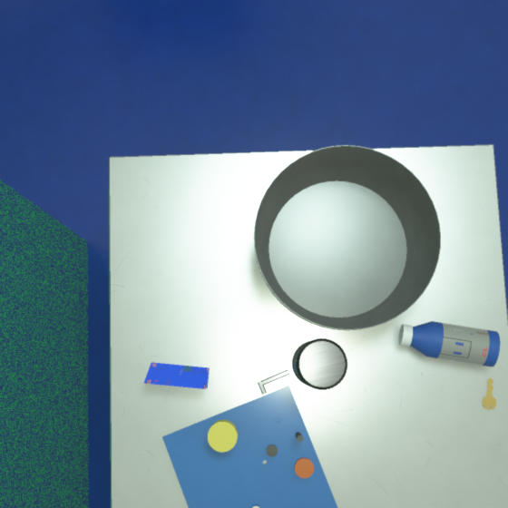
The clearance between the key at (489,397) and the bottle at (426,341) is 22mm.
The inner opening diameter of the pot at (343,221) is 244mm.
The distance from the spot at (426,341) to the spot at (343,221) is 209mm.
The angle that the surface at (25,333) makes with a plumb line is 0°.
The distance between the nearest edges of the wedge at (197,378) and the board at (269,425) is 40mm.
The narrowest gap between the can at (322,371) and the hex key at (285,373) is 5mm.
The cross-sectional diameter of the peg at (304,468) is 27mm.
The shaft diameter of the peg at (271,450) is 16mm.
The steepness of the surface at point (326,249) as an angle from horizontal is 0°.
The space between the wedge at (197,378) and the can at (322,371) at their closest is 118mm.
